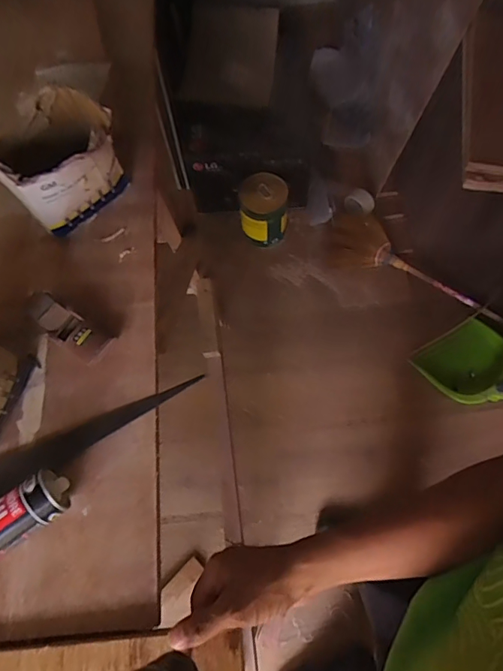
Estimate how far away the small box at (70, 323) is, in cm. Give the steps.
Edges: (29, 300), (102, 351)
Real size ~ 10.3 cm
Size in the image = sqrt((102 - 29)**2 + (351 - 300)**2) = 89 px
Focal length ~ 450 px
Depth = focal length * real size / size in the image = 450 * 10.3 / 89 = 52.1 cm
